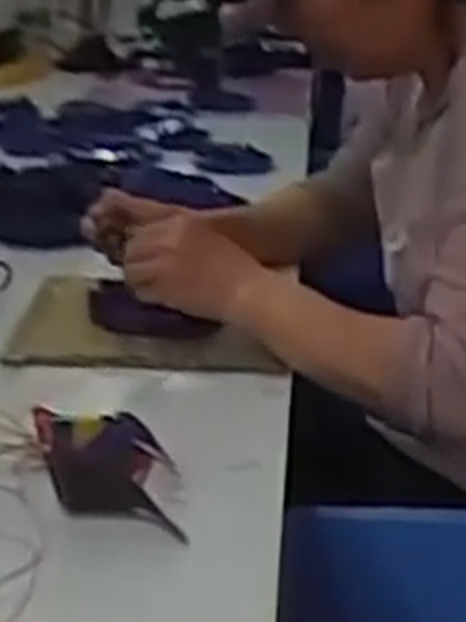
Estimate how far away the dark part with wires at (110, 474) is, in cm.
75.2
